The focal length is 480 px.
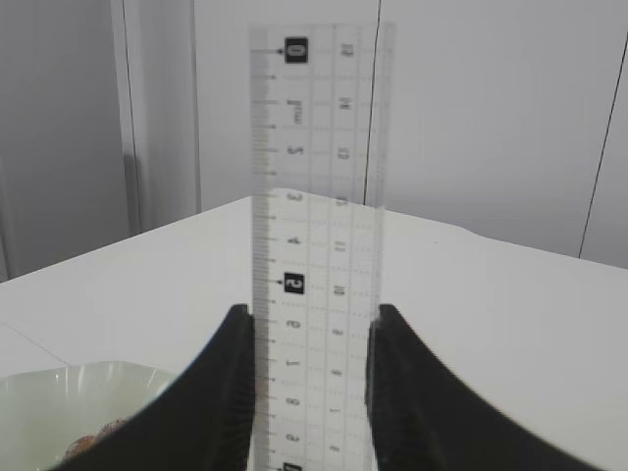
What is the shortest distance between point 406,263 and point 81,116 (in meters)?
0.96

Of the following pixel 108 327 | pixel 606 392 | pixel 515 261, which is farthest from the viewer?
pixel 515 261

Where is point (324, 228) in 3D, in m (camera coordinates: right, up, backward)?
(0.002, -0.003, -0.106)

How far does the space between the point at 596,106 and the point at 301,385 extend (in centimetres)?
76.6

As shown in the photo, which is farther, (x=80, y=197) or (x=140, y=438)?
(x=80, y=197)

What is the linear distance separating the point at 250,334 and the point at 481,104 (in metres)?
0.79

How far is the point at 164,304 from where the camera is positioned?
57.6 centimetres

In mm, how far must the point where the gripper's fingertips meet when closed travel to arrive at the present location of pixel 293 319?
11

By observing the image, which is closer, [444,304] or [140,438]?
[140,438]

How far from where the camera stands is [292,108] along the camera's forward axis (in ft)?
0.34

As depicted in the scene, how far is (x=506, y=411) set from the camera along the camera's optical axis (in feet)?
1.35

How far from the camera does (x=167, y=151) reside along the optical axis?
1.34m

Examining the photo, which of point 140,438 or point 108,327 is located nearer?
point 140,438

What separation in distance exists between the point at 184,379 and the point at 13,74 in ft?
3.94

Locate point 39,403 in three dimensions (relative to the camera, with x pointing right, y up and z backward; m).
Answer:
(-0.199, -0.135, -0.351)

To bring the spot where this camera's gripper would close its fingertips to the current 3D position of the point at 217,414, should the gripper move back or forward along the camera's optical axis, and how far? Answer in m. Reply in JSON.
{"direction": "back", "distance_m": 0.048}

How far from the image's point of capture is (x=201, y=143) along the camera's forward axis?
3.910 ft

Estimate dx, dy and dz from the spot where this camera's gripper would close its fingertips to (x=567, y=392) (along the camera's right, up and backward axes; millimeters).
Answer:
(226, -132, -314)

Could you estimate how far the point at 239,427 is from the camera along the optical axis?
85mm

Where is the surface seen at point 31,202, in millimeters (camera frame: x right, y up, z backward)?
(-675, 34, -1155)

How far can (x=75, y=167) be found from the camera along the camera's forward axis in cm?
125.2

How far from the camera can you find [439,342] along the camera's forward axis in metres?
0.51

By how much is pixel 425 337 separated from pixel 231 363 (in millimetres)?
459

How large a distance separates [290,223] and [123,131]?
1445 mm

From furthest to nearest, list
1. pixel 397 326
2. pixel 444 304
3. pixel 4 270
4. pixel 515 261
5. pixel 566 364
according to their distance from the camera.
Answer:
1. pixel 4 270
2. pixel 515 261
3. pixel 444 304
4. pixel 566 364
5. pixel 397 326

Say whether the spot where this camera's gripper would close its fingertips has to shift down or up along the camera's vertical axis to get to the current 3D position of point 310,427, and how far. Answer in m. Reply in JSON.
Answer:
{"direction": "down", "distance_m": 0.026}

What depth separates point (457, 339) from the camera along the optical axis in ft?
1.69
